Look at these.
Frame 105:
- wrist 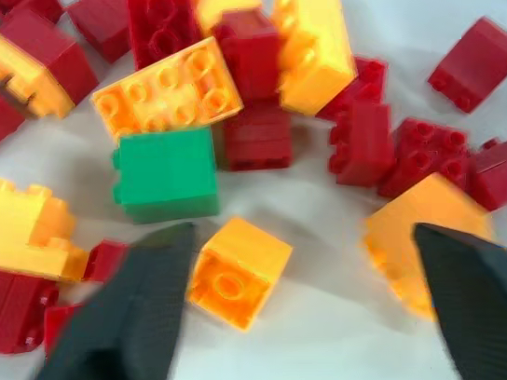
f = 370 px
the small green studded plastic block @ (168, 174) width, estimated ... 37 millimetres
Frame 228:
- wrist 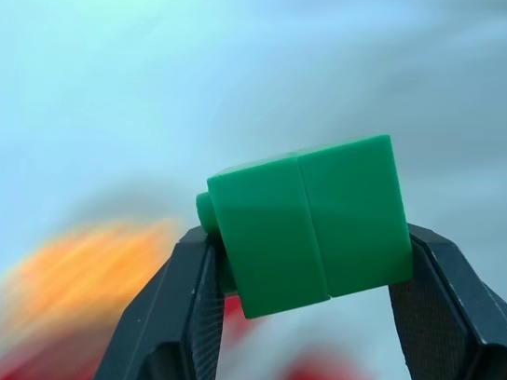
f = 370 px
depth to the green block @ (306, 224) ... 79 millimetres
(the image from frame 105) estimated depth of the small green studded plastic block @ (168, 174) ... 138 millimetres
